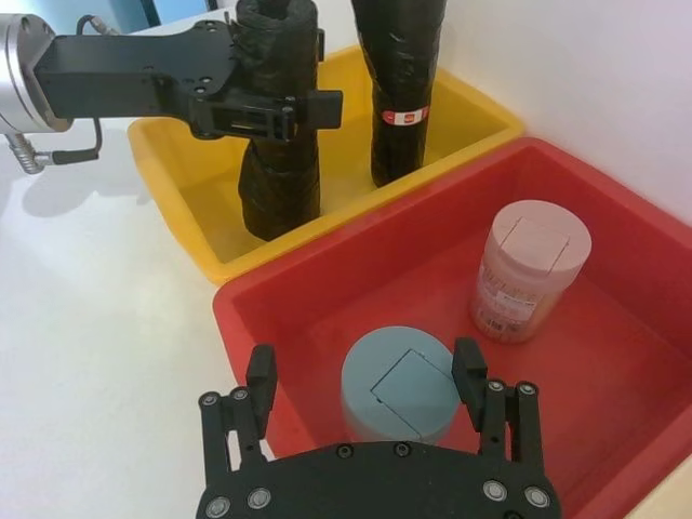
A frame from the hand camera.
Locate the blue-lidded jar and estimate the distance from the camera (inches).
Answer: <399, 387>, 6.5 in
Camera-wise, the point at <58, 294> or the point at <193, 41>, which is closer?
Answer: point at <193, 41>
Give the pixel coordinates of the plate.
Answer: Not in this picture
